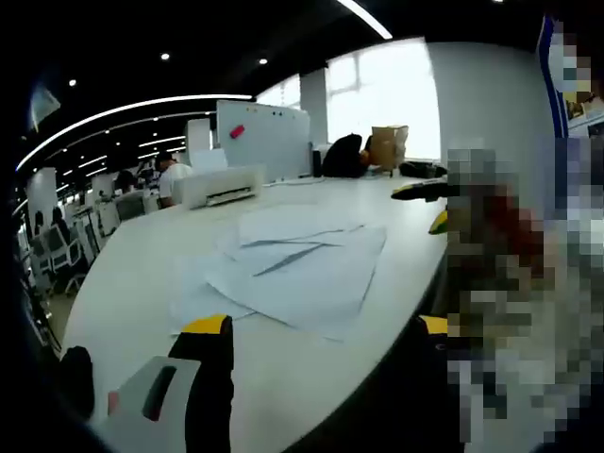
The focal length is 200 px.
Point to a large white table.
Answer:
(132, 283)

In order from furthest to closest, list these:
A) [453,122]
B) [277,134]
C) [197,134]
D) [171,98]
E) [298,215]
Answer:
[197,134] > [171,98] > [453,122] > [277,134] > [298,215]

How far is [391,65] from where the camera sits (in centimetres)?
199.8

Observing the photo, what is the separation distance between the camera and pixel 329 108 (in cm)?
292.4

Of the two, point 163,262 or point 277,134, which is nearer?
point 163,262

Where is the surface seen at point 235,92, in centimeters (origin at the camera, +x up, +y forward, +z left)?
(327.1, 370.9, 202.9)

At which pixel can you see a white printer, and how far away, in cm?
(219, 185), 81.8 cm

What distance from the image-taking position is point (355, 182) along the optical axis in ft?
3.753

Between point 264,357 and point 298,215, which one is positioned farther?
point 298,215

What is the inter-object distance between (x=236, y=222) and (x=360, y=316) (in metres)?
0.440

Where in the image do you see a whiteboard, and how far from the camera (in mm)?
(264,138), 1316 mm

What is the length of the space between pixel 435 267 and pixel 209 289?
32.4cm

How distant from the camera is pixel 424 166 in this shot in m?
1.469

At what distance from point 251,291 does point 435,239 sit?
341 millimetres

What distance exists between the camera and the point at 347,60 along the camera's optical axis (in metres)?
2.399

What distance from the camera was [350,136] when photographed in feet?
4.965

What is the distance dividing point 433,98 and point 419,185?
8.131 ft

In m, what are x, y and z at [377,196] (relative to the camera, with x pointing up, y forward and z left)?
(0.120, 0.744, -0.229)

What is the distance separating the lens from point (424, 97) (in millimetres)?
1900

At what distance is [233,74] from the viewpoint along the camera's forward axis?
2868 millimetres
